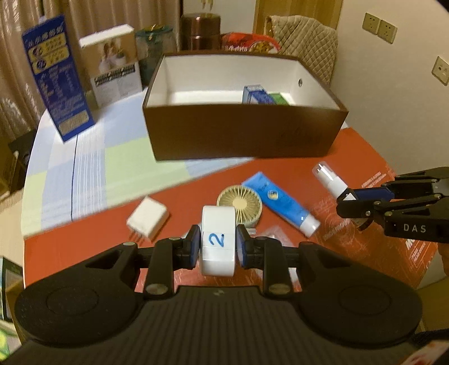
object width the white square adapter @ <147, 217> - 5 centimeters
the white square adapter @ <147, 217> depth value - 27 centimeters
distance the blue tube @ <281, 202> to the white square adapter @ <147, 217> - 20 centimeters
d(the blue packet @ <257, 95>, the red board @ <350, 157>) - 25 centimeters
